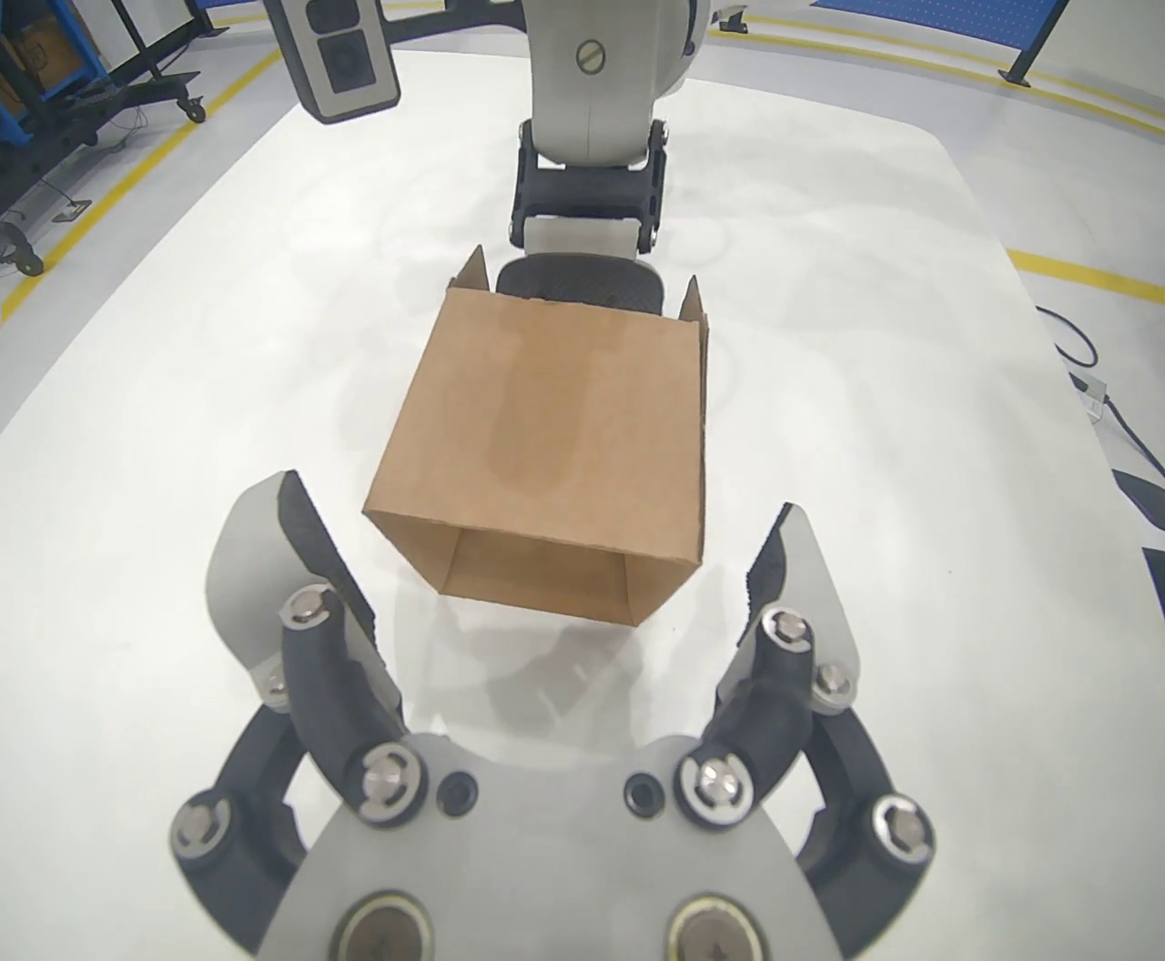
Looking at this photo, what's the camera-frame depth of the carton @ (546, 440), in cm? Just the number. 11.5
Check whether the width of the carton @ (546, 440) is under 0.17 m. Yes.
